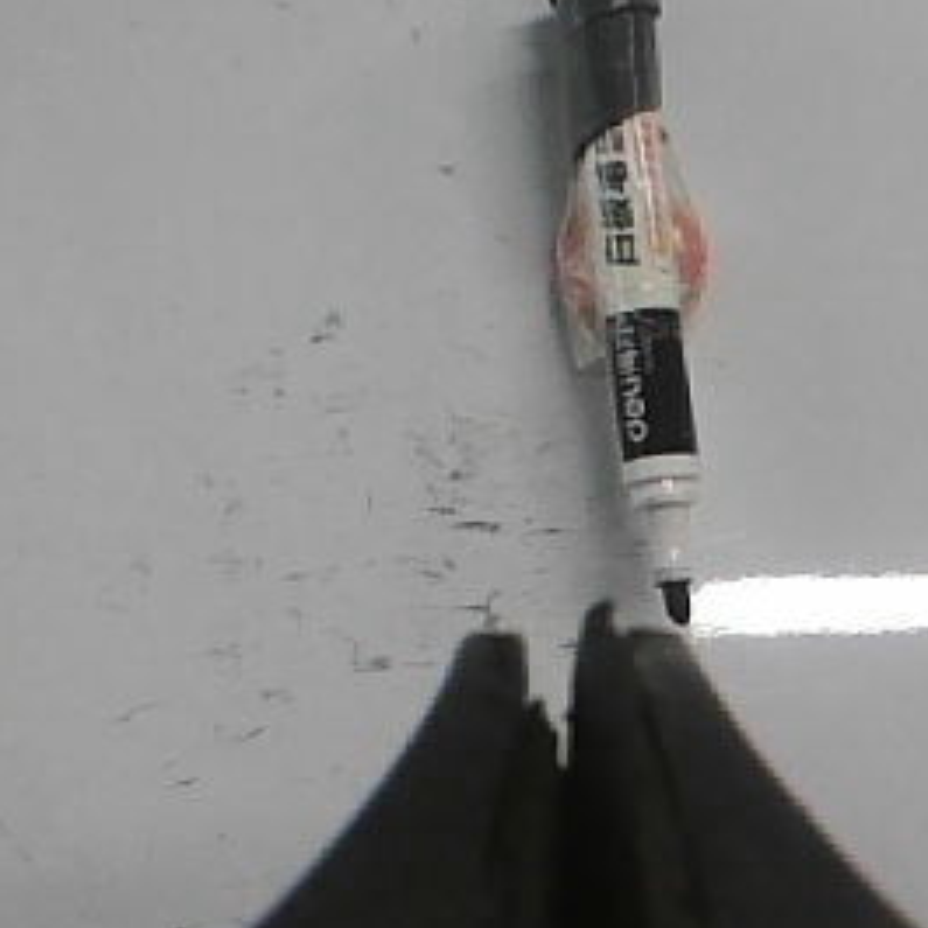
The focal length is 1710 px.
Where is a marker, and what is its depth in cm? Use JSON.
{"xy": [628, 264], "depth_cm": 32.2}
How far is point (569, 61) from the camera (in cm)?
33.6
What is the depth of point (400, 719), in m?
0.329
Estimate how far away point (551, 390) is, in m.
0.343
